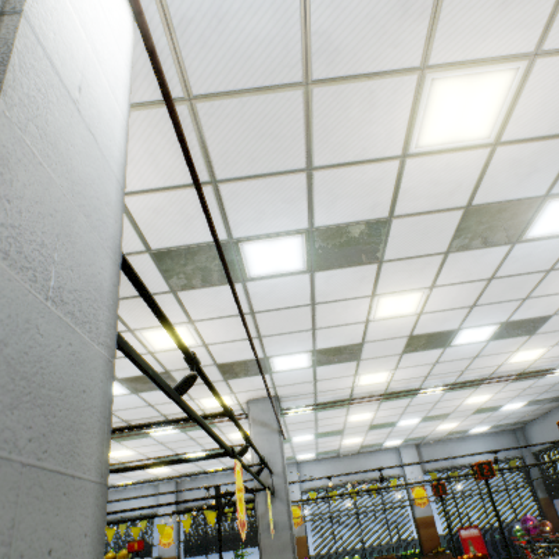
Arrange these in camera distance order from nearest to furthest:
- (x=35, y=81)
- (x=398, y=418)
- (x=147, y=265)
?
(x=35, y=81) < (x=147, y=265) < (x=398, y=418)

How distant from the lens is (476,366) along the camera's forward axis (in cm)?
1006

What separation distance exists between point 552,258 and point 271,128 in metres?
4.71

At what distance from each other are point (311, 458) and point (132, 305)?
47.6 feet

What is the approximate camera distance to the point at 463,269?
611 centimetres

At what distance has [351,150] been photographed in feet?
13.2

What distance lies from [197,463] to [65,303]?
53.9 ft

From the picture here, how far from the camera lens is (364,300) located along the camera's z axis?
21.4 ft

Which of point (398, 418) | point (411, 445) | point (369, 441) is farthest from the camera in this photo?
point (411, 445)

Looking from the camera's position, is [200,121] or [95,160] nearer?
[95,160]

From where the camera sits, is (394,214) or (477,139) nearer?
(477,139)

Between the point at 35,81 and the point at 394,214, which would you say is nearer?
the point at 35,81

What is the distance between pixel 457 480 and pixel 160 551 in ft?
39.4

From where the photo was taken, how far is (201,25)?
3000mm

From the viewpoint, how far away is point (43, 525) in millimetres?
805

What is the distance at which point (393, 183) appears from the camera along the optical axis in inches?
176

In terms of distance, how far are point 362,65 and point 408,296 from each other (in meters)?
3.95

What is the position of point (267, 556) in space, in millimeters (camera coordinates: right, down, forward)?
(-231, 5407, 8357)

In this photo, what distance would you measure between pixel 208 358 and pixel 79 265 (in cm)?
676

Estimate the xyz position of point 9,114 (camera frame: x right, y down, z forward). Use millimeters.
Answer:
(-538, -327, 933)

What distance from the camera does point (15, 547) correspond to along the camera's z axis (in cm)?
72

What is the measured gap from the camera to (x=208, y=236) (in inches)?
191

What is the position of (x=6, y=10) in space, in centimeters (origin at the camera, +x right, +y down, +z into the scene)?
(-62, -61, 107)
